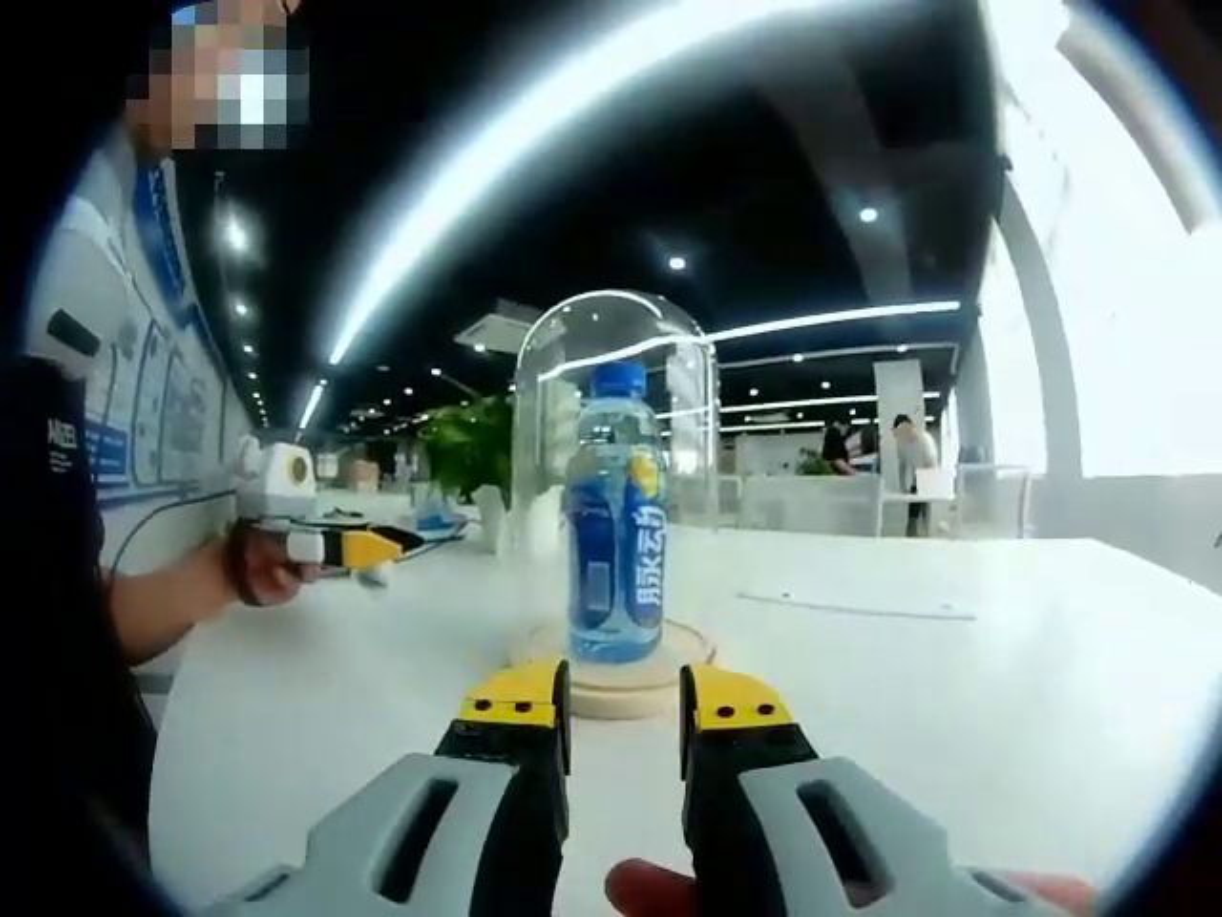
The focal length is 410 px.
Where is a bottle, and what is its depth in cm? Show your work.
Pixel: (617, 476)
Edge pixels: (568, 511), (665, 511)
Apparent span = 665 - 568 = 97 px
Actual span: about 6.6 cm
Depth = focal length * actual span / apparent span = 410 * 6.6 / 97 = 27.9 cm
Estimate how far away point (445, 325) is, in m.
3.967
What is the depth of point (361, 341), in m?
3.916
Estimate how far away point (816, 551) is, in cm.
75.2
